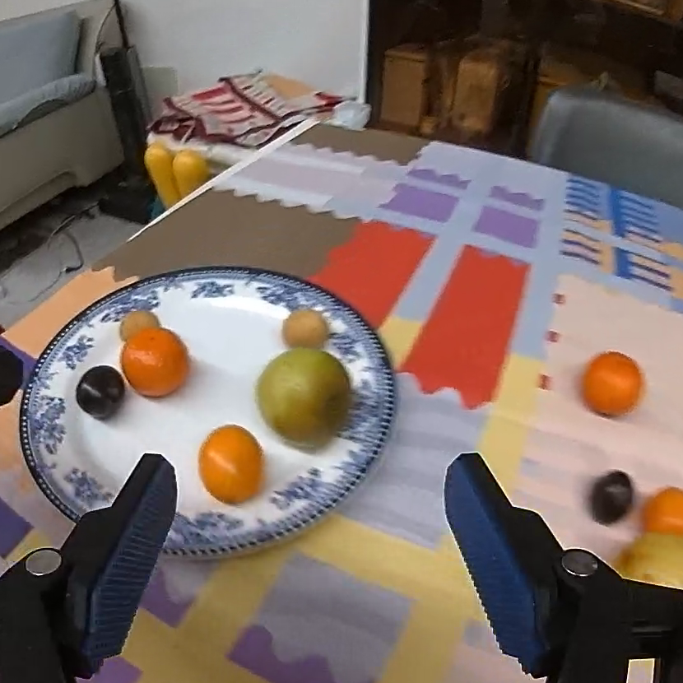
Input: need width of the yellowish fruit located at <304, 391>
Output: around 5 centimetres
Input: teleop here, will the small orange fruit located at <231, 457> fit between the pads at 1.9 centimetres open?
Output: no
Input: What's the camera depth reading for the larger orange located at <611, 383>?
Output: around 26 centimetres
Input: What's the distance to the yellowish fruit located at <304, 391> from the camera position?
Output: around 23 centimetres
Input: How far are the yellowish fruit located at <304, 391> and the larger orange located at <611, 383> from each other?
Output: around 18 centimetres
